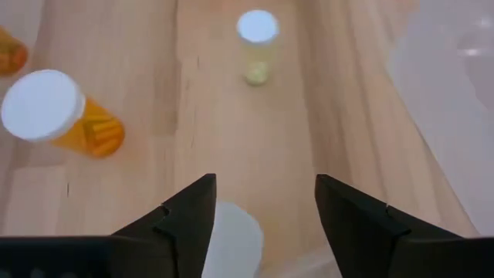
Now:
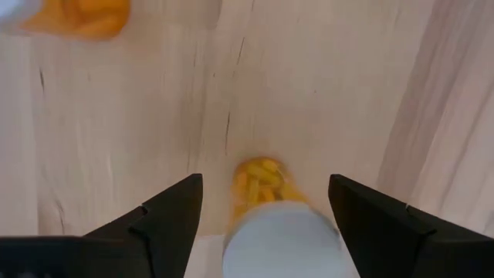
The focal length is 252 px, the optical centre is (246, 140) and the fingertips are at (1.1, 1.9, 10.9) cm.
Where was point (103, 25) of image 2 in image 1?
[108, 145]
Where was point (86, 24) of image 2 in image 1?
[98, 145]
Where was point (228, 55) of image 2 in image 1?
[185, 154]
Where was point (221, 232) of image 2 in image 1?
out of view
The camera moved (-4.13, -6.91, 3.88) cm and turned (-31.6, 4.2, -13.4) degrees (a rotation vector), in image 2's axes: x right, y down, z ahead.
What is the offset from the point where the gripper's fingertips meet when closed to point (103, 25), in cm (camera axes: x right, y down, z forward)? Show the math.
Same point in image 1: (108, 145)
Lens distortion: small
Without the rotation = (108, 145) rotated by (31.6, -4.2, 13.4) degrees = (72, -58)
Parallax in y = -58 − 25 = -83 px
Pixels from centre = -58 − 140 = -198 px
Depth = (focal length × move down − pixels from centre × move ahead) / parallax = (252 × (-6.91) − (-198) × 3.88) / (-83) = (-1741.32 − (-768.24)) / (-83) = -973.08 / (-83) = 11.7 cm
Right of the camera = (x − centre x) × depth / focal length = (103 − 246) × 11.7 / 252 = -6.6 cm
Down from the camera = (y − centre y) × depth / focal length = (25 − 140) × 11.7 / 252 = -5.3 cm
Offset = (right, down, depth) − fingertips = (-6.6, -5.3, 11.7) − (1.1, 1.9, 10.9) = (-7.7, -7.2, 0.8) cm
Between the fingers? no
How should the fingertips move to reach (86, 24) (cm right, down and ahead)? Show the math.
Same point in image 1: (98, 145)
Lens distortion: small
Without the rotation = (98, 145) rotated by (31.6, -4.2, 13.4) degrees = (59, -62)
Parallax in y = -62 − 24 = -86 px
Pixels from centre = -62 − 140 = -202 px
Depth = (focal length × move down − pixels from centre × move ahead) / parallax = (252 × (-6.91) − (-202) × 3.88) / (-86) = (-1741.32 − (-783.76)) / (-86) = -957.56 / (-86) = 11.1 cm
Right of the camera ≈ -7.2 cm
Down from the camera ≈ -5.2 cm
Offset = (right, down, depth) − fingertips = (-7.2, -5.2, 11.1) − (1.1, 1.9, 10.9) = (-8.3, -7.1, 0.2) cm
Between the fingers? no
